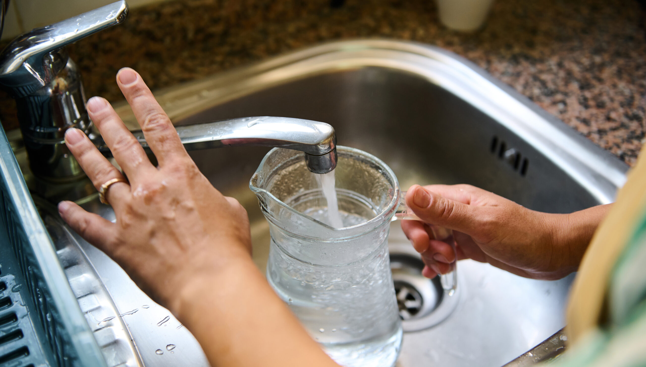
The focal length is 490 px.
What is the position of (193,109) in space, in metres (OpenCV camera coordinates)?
(-0.17, -0.10, 0.66)

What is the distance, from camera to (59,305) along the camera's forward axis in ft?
0.84

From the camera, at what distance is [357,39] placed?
78cm

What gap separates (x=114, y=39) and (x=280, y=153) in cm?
38

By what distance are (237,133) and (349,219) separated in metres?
0.18

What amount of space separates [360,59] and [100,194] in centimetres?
49

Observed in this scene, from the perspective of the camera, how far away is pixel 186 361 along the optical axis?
46 centimetres

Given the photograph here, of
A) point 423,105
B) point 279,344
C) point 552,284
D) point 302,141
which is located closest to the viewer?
point 279,344

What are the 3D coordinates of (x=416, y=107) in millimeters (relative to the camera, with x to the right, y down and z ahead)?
(146, -119, 760)

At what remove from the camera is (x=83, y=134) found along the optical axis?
40cm

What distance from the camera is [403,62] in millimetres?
746

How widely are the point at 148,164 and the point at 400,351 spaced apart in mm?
361

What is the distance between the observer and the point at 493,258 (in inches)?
23.4

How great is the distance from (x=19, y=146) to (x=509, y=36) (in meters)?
0.75

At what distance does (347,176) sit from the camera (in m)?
0.51

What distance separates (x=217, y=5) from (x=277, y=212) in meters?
0.46

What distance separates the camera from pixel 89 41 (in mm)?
661

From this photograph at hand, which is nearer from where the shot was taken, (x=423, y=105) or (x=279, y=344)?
(x=279, y=344)

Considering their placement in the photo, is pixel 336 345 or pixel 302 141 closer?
pixel 302 141

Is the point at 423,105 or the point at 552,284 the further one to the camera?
the point at 423,105

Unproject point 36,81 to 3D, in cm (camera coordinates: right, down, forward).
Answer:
(-27, -10, 46)

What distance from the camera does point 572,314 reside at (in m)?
0.20

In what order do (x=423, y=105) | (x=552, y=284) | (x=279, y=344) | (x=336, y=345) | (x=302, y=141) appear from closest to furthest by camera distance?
(x=279, y=344)
(x=302, y=141)
(x=336, y=345)
(x=552, y=284)
(x=423, y=105)
